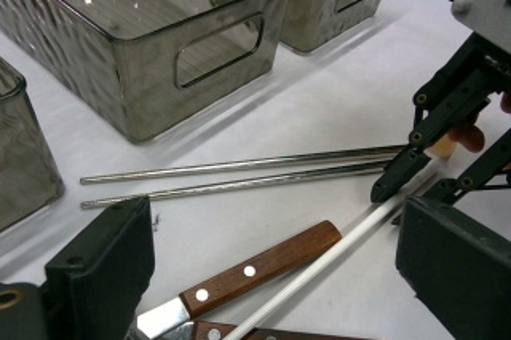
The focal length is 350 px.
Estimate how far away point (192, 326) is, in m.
0.162
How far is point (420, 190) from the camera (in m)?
0.244
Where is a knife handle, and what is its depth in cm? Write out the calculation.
Pixel: (289, 254)
Edge pixels: (254, 255), (267, 279)
Size in pixels = √((267 − 254)² + (279 − 255)²) = 27 px
Physical size ≈ 1.4 cm
Depth = focal length × physical size / size in pixels = 350 × 1.4 / 27 = 18.1 cm
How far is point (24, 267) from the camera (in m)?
0.175
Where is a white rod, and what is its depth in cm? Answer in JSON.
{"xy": [382, 211], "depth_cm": 22.2}
